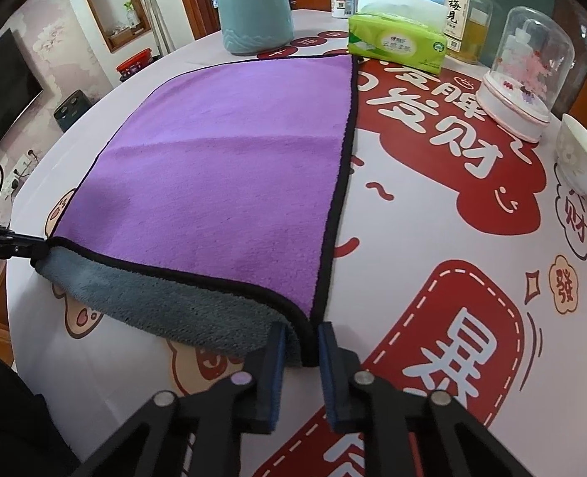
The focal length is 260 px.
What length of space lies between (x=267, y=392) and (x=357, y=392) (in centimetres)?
2.8

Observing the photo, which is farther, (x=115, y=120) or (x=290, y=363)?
(x=115, y=120)

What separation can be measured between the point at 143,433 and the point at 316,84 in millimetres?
299

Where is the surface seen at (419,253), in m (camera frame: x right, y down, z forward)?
(0.079, 0.008, 0.145)

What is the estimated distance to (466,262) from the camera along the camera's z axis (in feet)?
0.454

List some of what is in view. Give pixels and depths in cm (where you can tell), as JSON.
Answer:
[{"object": "grey underside", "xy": [166, 305], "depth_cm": 13.9}, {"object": "white bowl", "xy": [586, 160]}, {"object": "teal pot", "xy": [255, 17]}, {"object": "green tissue pack", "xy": [395, 39]}, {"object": "glass dome", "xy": [524, 76]}]

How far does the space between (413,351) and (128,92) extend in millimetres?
543

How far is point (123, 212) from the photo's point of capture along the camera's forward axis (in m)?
0.183

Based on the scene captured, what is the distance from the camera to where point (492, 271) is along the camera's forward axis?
0.133 m

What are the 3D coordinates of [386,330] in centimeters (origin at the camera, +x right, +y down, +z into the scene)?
(5.1, 5.0, 12.6)

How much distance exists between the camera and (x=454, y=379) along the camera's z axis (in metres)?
0.107

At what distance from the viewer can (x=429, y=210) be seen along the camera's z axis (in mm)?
159

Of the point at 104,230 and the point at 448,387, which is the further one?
the point at 104,230

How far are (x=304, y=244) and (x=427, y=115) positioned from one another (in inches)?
7.58

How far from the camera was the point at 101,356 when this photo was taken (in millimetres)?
132

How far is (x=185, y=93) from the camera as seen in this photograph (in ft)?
0.869

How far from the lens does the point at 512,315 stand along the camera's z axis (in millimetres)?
117

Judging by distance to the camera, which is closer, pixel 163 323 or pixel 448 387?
pixel 448 387
